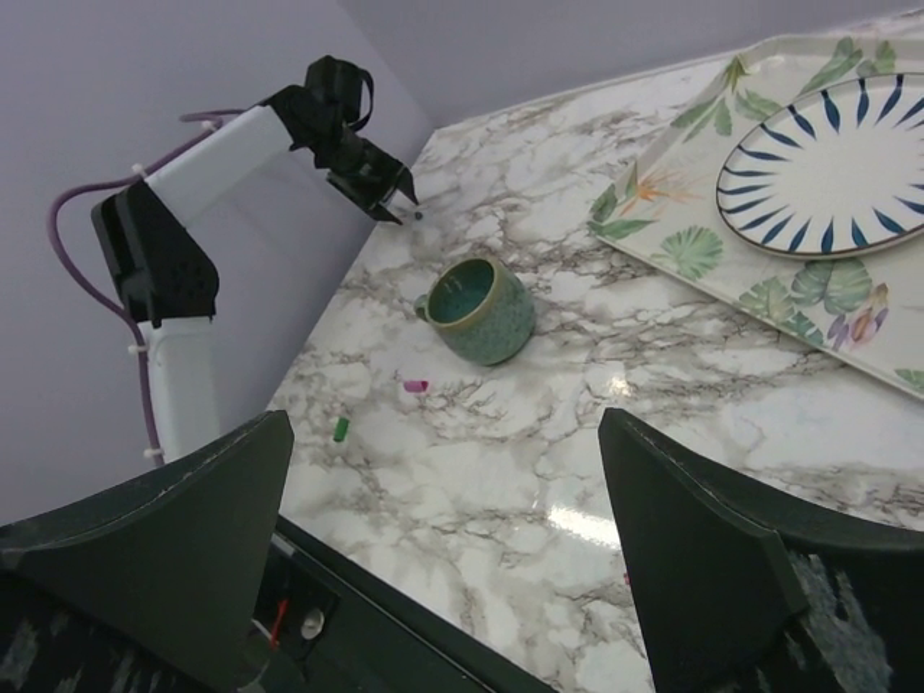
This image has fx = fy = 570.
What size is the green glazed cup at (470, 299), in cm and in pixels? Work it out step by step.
Physical span ≈ 12.1 cm
Edge pixels: (443, 272), (520, 349)
Span in pixels = √((520 − 443)² + (349 − 272)²) = 109 px
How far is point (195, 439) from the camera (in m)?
0.551
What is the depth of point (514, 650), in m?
0.443
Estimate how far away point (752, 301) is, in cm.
47.8
